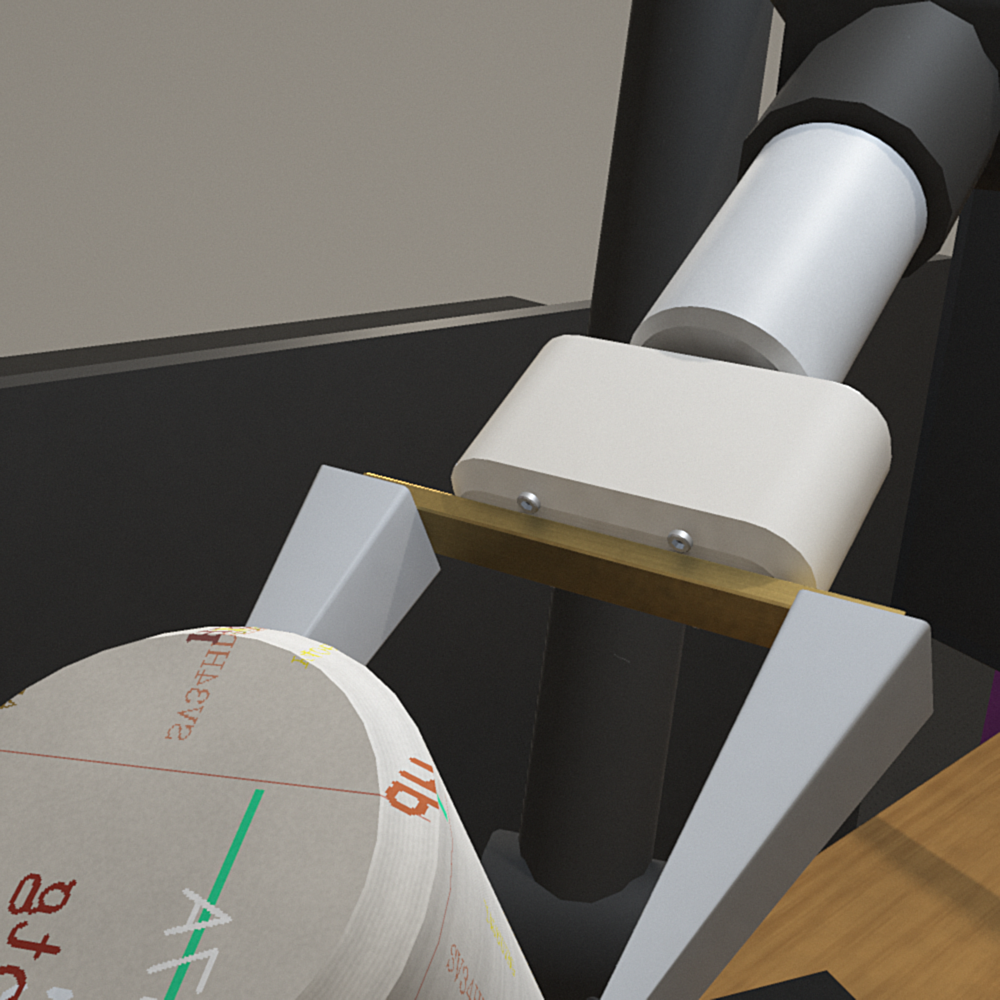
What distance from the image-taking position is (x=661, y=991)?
21.5 cm

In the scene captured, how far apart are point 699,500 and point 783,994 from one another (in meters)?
0.586

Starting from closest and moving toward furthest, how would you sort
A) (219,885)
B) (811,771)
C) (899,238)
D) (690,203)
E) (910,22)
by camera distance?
(219,885)
(811,771)
(899,238)
(910,22)
(690,203)

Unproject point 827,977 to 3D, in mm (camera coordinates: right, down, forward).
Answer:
(184, 268, 794)

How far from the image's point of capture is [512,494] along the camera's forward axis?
11.43 inches

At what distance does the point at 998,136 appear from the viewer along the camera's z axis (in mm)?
367

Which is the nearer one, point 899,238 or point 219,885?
point 219,885

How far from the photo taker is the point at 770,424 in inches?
11.06

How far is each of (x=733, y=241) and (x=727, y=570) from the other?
8.5cm

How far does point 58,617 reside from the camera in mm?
750

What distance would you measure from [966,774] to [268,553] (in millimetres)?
575

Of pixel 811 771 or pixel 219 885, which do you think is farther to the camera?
pixel 811 771

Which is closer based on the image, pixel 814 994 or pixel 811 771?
pixel 811 771

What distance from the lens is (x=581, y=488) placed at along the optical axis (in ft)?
0.926

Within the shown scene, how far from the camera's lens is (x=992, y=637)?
0.905m

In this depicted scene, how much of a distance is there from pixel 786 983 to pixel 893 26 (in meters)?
0.584

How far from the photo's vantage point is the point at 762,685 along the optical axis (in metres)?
0.242

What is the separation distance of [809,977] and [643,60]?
51.6 cm

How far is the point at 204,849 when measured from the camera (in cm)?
17.6

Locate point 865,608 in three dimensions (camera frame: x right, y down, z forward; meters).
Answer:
(0.064, 0.019, 0.246)

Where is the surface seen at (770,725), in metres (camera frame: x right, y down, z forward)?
(0.045, 0.038, 0.237)

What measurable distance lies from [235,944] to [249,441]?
661 mm

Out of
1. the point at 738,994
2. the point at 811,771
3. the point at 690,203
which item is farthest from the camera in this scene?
the point at 738,994
